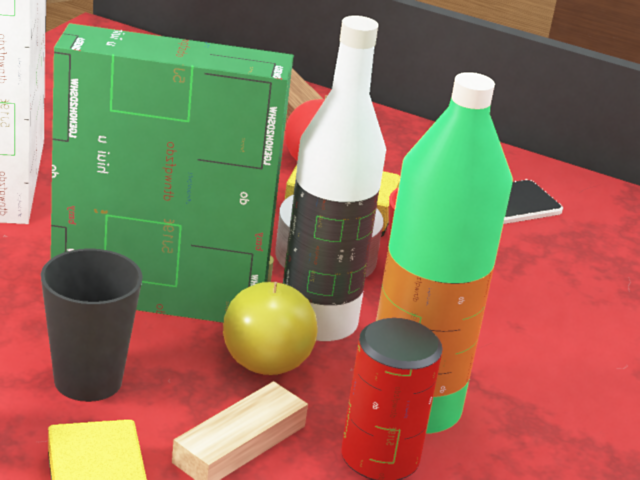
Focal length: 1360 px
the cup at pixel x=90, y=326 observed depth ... 1092mm.
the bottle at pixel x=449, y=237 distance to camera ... 1057mm.
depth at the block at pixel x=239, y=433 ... 1095mm.
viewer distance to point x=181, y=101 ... 1150mm.
